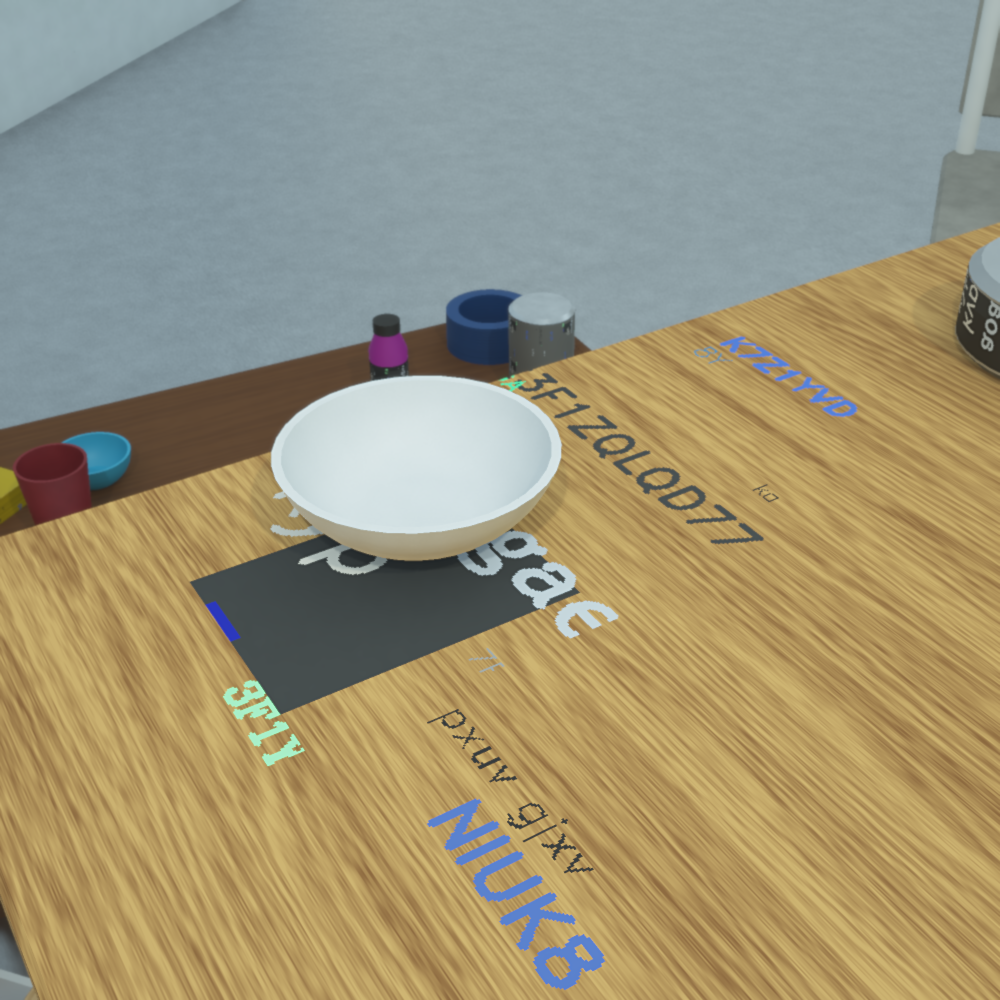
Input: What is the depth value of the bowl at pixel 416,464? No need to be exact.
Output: 449 millimeters
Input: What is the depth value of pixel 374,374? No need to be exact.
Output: 1466 millimeters
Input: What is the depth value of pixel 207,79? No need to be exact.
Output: 3838 millimeters
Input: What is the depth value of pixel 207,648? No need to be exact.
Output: 380 millimeters
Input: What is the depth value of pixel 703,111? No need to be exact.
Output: 3576 millimeters
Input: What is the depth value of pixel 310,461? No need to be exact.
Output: 431 millimeters
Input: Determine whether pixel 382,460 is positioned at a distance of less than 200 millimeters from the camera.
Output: no
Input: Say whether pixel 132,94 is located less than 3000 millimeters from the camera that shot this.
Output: no
